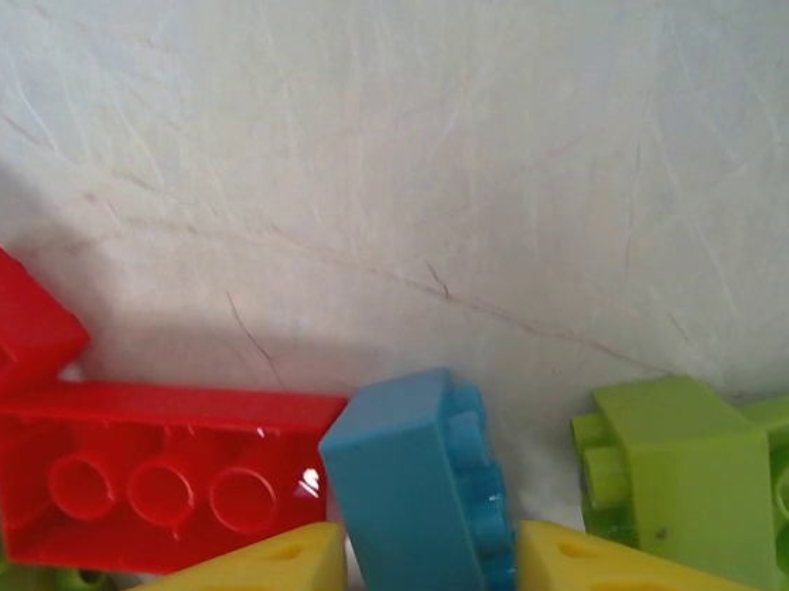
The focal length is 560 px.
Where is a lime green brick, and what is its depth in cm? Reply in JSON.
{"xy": [673, 463], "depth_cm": 8.1}
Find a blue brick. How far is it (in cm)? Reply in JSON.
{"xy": [416, 480], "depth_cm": 8.5}
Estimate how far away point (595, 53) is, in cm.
9.8
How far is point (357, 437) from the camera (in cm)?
8.5
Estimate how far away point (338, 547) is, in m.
0.087
